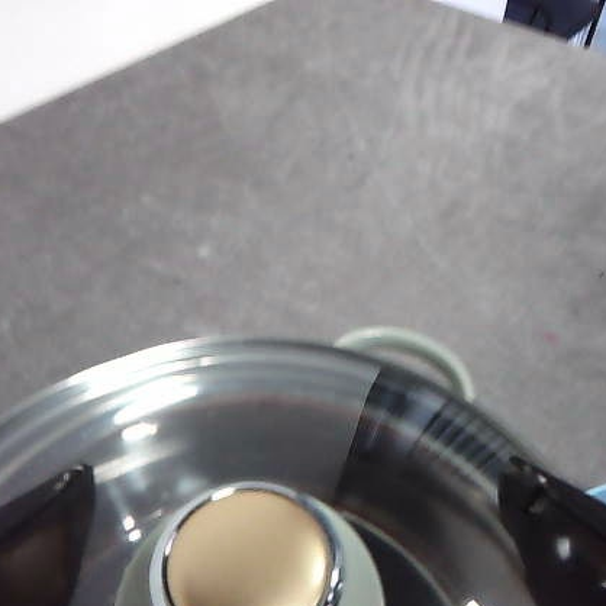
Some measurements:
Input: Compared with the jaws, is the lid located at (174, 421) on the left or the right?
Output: Left
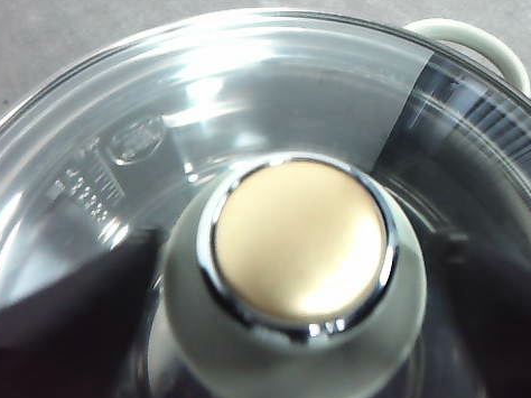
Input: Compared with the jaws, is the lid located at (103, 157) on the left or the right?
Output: Left
